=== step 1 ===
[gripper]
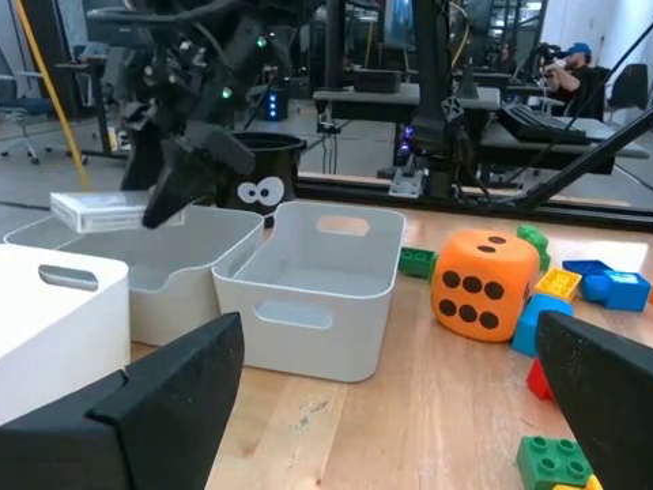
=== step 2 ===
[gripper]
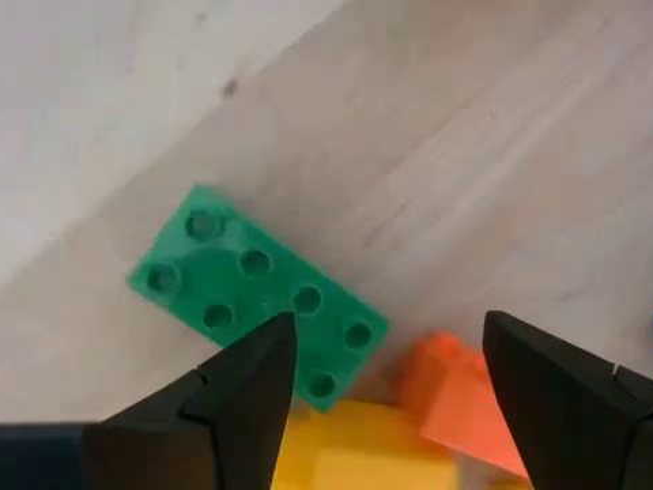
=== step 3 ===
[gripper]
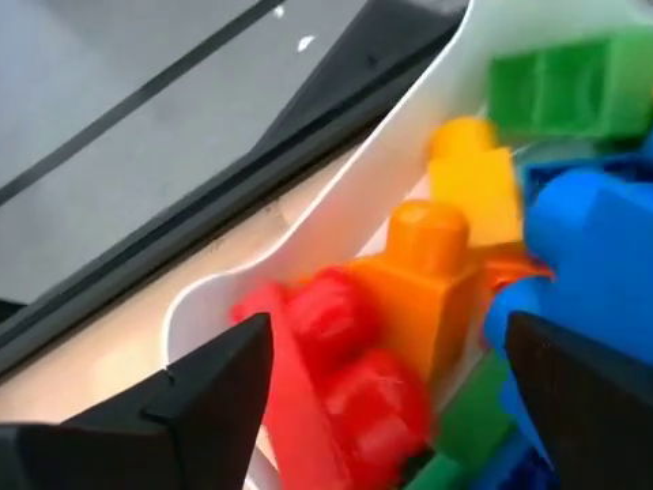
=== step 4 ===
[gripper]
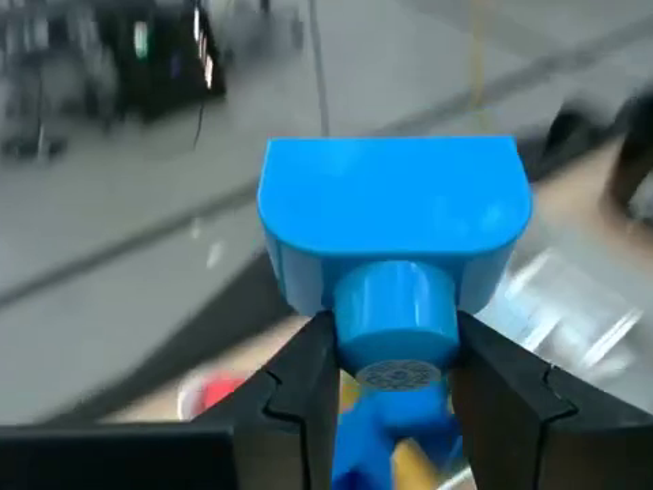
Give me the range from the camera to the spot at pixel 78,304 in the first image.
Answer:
~28.2 cm
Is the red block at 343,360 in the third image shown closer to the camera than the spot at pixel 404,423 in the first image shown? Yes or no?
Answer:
yes
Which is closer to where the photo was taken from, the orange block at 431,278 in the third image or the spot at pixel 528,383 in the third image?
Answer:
the spot at pixel 528,383 in the third image
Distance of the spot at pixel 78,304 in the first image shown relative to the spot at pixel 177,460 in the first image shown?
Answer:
~24.3 cm
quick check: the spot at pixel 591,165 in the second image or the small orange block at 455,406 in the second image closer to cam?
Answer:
the small orange block at 455,406 in the second image
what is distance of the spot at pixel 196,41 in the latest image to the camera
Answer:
~219.2 cm
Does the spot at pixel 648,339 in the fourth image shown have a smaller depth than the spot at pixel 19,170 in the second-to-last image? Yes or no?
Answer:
yes
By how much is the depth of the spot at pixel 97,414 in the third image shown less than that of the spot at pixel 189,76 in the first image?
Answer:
32.3 cm
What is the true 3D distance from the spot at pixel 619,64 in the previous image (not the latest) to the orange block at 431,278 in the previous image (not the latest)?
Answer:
~7.9 cm
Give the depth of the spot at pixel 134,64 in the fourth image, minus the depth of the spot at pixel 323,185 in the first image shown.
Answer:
132.9 cm
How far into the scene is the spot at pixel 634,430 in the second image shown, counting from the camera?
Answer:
~5.5 cm
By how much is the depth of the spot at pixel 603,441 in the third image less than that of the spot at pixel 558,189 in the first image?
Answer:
60.4 cm
